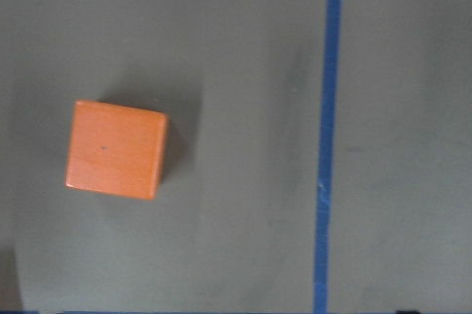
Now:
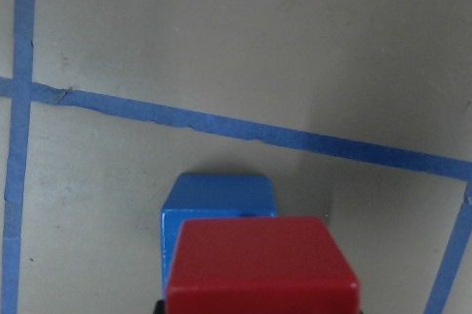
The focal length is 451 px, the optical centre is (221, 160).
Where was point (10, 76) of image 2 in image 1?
[309, 310]
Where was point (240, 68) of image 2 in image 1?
[466, 278]
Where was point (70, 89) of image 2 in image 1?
[352, 312]
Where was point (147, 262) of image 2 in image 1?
out of view
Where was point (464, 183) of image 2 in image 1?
out of view
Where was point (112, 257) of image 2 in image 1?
out of view
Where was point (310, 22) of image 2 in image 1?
out of view
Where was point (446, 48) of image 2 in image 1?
out of view
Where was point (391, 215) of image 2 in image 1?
out of view
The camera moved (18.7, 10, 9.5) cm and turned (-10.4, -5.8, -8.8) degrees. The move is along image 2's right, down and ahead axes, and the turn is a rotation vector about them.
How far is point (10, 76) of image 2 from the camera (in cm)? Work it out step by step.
Same point in image 1: (309, 310)
Lens distortion: small
Corrected for the turn = (309, 310) rotated by (10.4, 5.8, 8.8) degrees = (335, 241)
Disparity in x = 335 − 10 = 325 px
Pixels from centre = 335 − 221 = 114 px
Depth = (focal length × move right − pixels from centre × move ahead) ÷ disparity = (451 × 18.7 − 114 × 9.5) ÷ 325 = (8433.7 − 1083) ÷ 325 = 7350.7 ÷ 325 = 22.6 cm
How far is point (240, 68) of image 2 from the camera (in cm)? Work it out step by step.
Same point in image 1: (466, 278)
Lens distortion: small
Corrected for the turn = (466, 278) rotated by (10.4, 5.8, 8.8) degrees = (502, 238)
Disparity in x = 502 − 240 = 262 px
Pixels from centre = 502 − 221 = 281 px
Depth = (focal length × move right − pixels from centre × move ahead) ÷ disparity = (451 × 18.7 − 281 × 9.5) ÷ 262 = (8433.7 − 2669.5) ÷ 262 = 5764.2 ÷ 262 = 22.0 cm
